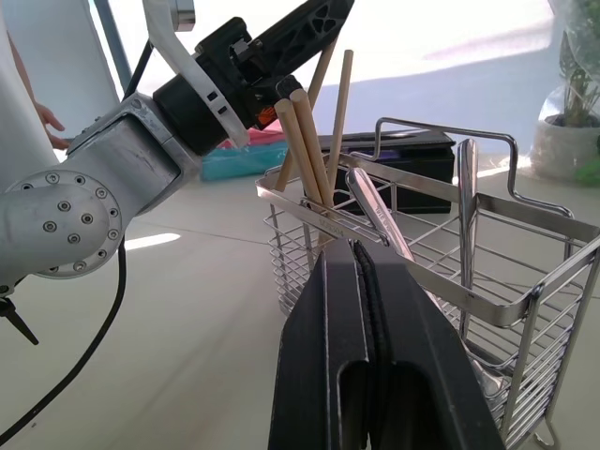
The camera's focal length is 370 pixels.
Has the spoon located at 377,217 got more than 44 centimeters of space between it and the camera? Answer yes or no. No.
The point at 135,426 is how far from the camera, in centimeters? 26.9 centimeters.
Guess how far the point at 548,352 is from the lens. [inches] 7.9 inches.
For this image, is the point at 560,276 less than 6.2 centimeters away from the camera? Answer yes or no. No.
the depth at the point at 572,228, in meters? 0.178 meters.
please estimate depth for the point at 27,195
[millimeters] 184 millimeters.
